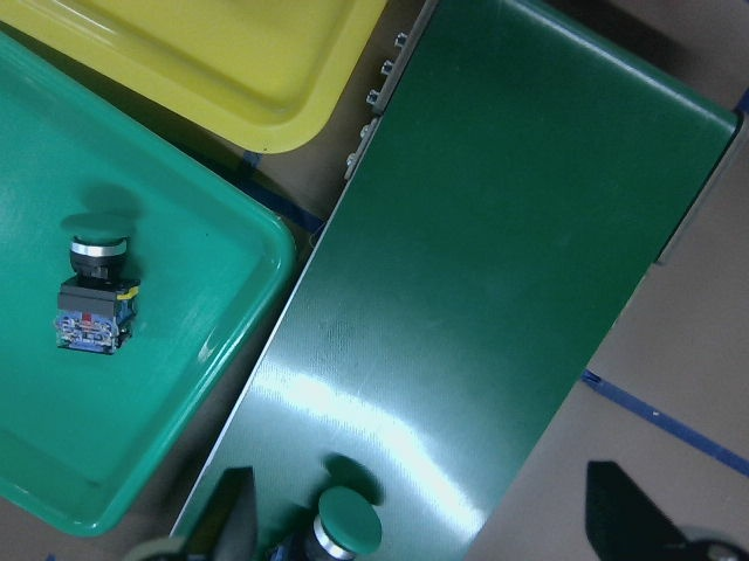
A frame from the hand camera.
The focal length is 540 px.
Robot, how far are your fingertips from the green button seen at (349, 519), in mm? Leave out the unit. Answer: 141
